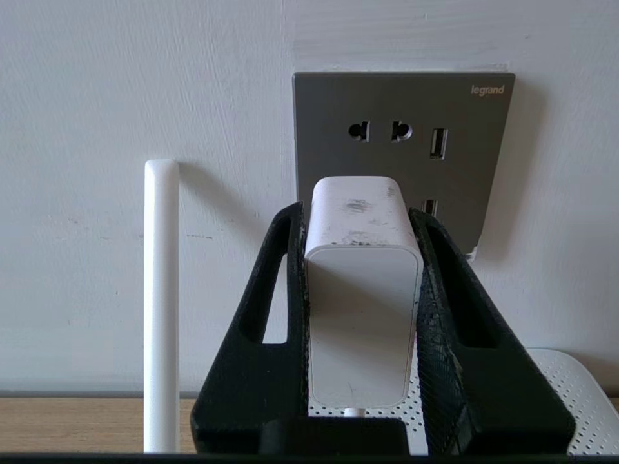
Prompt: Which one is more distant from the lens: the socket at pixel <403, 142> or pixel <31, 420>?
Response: Pixel <31, 420>.

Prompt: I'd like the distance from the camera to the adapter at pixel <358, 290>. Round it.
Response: 11 centimetres.

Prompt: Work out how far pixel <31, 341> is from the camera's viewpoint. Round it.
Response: 24 centimetres.

